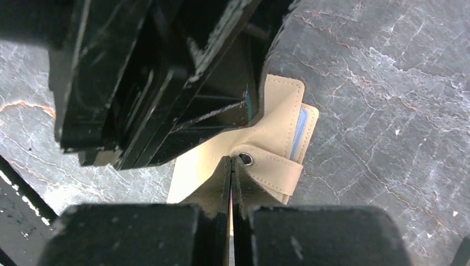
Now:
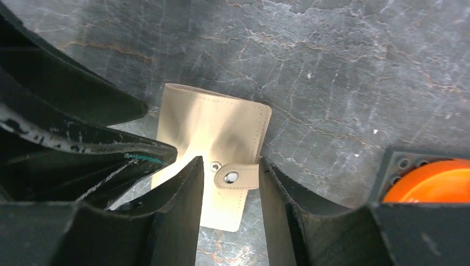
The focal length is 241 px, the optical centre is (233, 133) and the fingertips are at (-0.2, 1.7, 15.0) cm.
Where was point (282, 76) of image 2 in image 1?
[370, 125]
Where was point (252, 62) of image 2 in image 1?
[344, 102]
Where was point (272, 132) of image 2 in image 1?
[344, 180]
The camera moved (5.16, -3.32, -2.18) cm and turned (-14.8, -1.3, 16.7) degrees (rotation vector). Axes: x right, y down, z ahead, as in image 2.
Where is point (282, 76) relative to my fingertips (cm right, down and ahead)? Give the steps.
Match in image 1: (370, 125)
Lens distortion: small
Without the rotation = (370, 125) rotated by (14.8, 1.3, -16.7) degrees = (368, 17)
Shift in x = 368 - 282 = 86 px
Pixels from centre = 368 - 233 = 135 px
Depth = (focal length · move right - pixels from centre · move ahead) / shift = (241 · 5.16 - 135 · (-2.18)) / 86 = (1243.56 - (-294.3)) / 86 = 1537.86 / 86 = 17.9 cm
Right of the camera = (x - centre x) · depth / focal length = (282 - 233) · 17.9 / 241 = 3.6 cm
Down from the camera = (y - centre y) · depth / focal length = (76 - 133) · 17.9 / 241 = -4.2 cm
From the fingertips = (right, down, depth) - fingertips = (3.6, -4.2, 17.9) - (-0.2, 1.7, 15.0) = (3.8, -5.9, 2.9) cm
If I closed now, would that point be between the fingertips? no
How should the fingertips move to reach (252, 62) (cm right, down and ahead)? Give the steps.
Match in image 1: (344, 102)
Lens distortion: small
Without the rotation = (344, 102) rotated by (14.8, 1.3, -16.7) degrees = (336, -1)
Shift in x = 336 - 252 = 84 px
Pixels from centre = 336 - 233 = 103 px
Depth = (focal length · move right - pixels from centre · move ahead) / shift = (241 · 5.16 - 103 · (-2.18)) / 84 = (1243.56 - (-224.54)) / 84 = 1468.1 / 84 = 17.5 cm
Right of the camera = (x - centre x) · depth / focal length = (252 - 233) · 17.5 / 241 = 1.4 cm
Down from the camera = (y - centre y) · depth / focal length = (62 - 133) · 17.5 / 241 = -5.2 cm
From the fingertips = (right, down, depth) - fingertips = (1.4, -5.2, 17.5) - (-0.2, 1.7, 15.0) = (1.6, -6.9, 2.5) cm
If I closed now, would that point be between the fingertips? no
